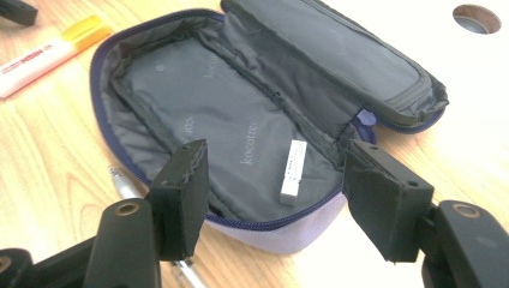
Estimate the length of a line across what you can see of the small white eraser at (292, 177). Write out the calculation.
Real size ≈ 4.5 cm
Endpoints: (287, 204), (300, 141)
Apparent size = √((300 - 287)² + (204 - 141)²) = 64 px
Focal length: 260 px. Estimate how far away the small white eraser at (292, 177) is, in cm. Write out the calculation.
Depth = focal length × real size / apparent size = 260 × 4.5 / 64 = 18.3 cm
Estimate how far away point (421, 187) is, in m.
0.07
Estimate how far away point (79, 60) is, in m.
0.25
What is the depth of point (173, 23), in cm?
23.3
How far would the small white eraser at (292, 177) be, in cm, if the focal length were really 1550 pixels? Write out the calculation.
Depth = focal length × real size / apparent size = 1550 × 4.5 / 64 = 109.0 cm
